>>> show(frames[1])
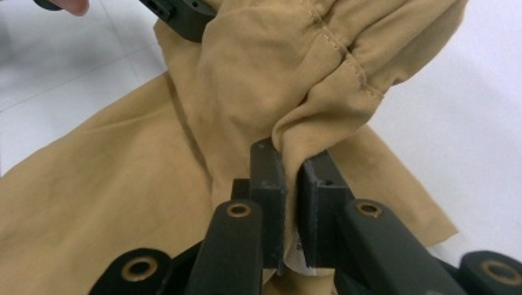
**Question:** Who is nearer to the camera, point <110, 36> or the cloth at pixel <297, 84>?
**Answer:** the cloth at pixel <297, 84>

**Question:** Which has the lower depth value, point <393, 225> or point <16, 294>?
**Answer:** point <393, 225>

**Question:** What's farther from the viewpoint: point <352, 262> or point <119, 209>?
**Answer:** point <119, 209>

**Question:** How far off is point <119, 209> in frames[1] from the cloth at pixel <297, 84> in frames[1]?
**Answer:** approximately 12.6 cm

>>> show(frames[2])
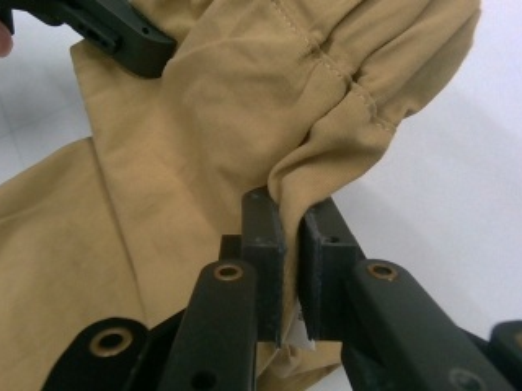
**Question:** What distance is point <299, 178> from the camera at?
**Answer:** approximately 9.2 cm

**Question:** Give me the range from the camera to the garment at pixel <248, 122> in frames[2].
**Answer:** approximately 9.6 cm

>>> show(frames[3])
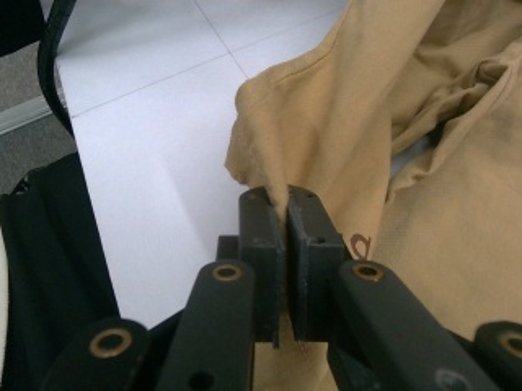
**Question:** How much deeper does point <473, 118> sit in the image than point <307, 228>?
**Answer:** approximately 9.6 cm

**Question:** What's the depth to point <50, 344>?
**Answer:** approximately 22.6 cm

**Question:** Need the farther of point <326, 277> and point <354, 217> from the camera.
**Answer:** point <354, 217>

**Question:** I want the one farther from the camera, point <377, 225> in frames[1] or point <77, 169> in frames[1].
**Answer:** point <77, 169> in frames[1]

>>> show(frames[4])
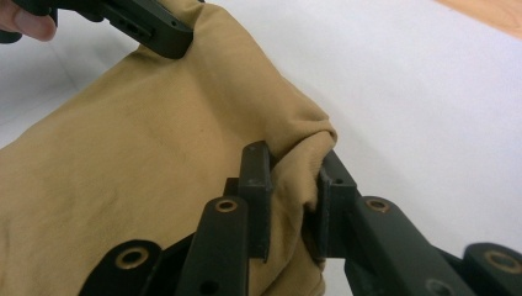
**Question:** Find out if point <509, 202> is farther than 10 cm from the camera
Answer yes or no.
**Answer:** yes

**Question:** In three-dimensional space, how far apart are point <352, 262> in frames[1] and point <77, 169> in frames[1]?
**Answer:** approximately 17.2 cm

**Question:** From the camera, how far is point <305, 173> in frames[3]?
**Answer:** approximately 14.7 cm

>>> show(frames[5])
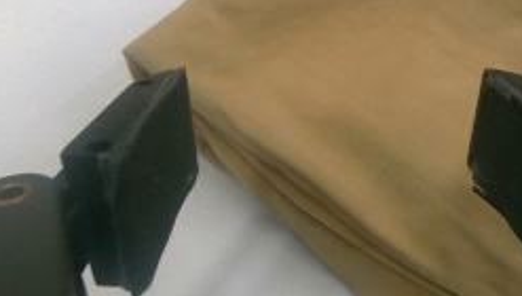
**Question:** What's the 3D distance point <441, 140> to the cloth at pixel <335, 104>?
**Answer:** approximately 4.0 cm

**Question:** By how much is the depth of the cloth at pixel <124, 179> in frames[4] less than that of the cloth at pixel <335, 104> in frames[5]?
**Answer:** 3.6 cm

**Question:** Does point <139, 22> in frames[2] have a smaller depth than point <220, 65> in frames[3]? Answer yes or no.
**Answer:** yes

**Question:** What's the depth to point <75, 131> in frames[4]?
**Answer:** approximately 15.4 cm

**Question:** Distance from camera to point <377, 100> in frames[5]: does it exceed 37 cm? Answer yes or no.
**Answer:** no

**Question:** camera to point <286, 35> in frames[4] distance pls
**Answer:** approximately 24.0 cm

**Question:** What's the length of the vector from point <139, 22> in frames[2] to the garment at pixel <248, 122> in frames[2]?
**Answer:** approximately 7.9 cm

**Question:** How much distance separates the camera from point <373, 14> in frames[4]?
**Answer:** approximately 24.9 cm

